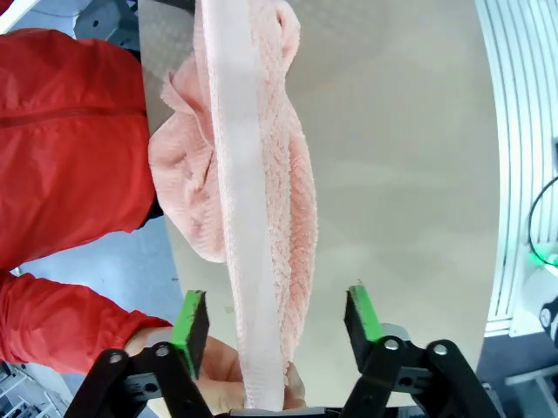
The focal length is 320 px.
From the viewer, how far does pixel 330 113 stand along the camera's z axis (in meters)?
0.463

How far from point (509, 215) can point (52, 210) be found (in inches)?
32.31

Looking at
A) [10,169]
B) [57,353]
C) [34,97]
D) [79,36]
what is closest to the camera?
[57,353]

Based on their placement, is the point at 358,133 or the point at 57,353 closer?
the point at 57,353

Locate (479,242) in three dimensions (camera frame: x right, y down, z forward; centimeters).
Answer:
(33.2, 4.7, 44.8)

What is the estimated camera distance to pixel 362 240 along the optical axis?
0.500 meters

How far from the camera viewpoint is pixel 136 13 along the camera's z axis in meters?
1.077

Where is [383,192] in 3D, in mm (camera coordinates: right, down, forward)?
(163, -33, 472)

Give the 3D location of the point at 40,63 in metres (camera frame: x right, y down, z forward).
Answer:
(-0.333, -0.211, 0.316)

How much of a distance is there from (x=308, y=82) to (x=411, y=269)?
34.5cm

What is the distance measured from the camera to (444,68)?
0.398 m

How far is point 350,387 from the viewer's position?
1.909ft

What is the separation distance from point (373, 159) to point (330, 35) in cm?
20.6

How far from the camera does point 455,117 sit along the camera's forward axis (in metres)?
0.413

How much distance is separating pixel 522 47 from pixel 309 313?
27.58 inches

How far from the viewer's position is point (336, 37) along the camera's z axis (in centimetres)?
42.9

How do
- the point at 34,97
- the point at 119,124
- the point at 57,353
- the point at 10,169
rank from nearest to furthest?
the point at 57,353 → the point at 10,169 → the point at 34,97 → the point at 119,124

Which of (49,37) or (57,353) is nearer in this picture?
(57,353)

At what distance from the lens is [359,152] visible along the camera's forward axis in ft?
1.531

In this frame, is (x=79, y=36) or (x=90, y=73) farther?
(x=79, y=36)

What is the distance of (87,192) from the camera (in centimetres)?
42.4

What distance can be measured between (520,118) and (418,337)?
1.586 ft

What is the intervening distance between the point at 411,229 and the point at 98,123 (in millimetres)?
521
